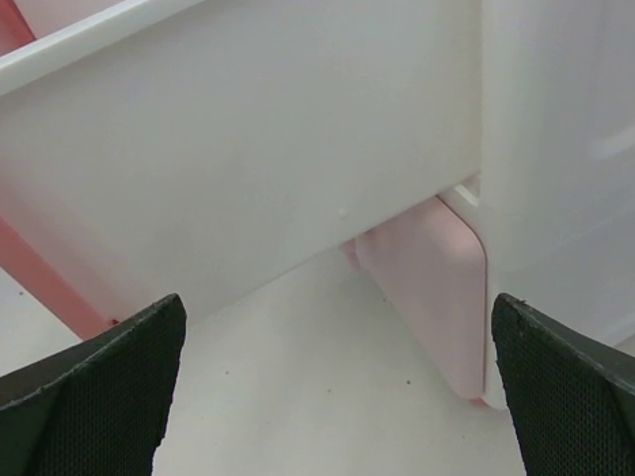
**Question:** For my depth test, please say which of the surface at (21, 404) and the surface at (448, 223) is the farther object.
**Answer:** surface at (448, 223)

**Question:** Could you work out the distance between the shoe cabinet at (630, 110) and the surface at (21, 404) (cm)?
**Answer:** 27.4

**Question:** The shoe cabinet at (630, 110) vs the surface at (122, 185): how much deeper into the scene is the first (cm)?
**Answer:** 4.3

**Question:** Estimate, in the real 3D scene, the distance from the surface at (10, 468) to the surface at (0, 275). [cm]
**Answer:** 85.2

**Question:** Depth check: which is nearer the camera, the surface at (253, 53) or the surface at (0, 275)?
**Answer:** surface at (253, 53)

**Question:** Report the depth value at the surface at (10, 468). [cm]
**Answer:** 7.4

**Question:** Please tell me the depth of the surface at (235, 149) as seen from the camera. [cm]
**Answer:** 22.0

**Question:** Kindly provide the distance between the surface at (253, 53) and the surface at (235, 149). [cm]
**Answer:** 4.2

